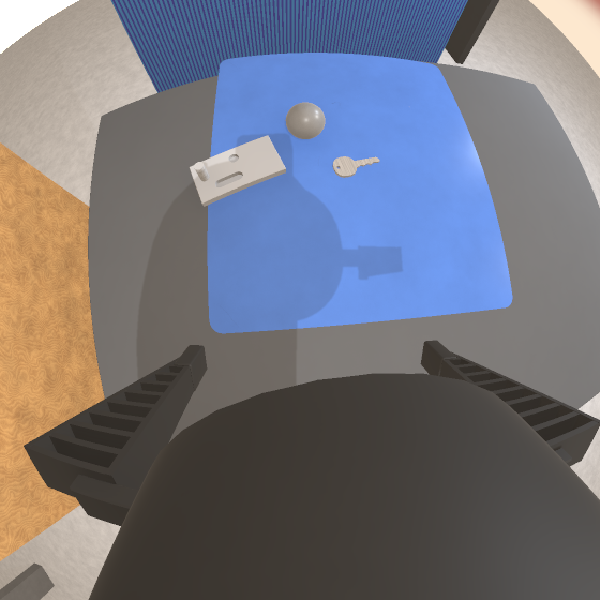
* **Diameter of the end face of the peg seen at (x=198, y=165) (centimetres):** 1.0
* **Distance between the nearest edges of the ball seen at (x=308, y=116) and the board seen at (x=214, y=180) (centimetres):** 2.2
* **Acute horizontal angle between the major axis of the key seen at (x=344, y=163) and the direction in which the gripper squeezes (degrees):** 16
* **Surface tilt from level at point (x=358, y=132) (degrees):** 0
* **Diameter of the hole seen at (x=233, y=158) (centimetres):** 1.1
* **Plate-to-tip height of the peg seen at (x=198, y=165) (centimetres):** 2.4
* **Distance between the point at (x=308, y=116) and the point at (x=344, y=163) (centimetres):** 6.5
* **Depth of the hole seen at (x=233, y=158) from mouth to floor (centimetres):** 0.5
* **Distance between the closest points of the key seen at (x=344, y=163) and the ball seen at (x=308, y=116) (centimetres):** 3.3
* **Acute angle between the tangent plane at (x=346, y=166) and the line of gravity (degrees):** 90
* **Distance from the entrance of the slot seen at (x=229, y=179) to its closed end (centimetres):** 0.6
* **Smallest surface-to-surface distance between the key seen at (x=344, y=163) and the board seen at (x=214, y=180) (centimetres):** 5.1
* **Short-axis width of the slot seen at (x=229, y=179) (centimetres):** 1.0
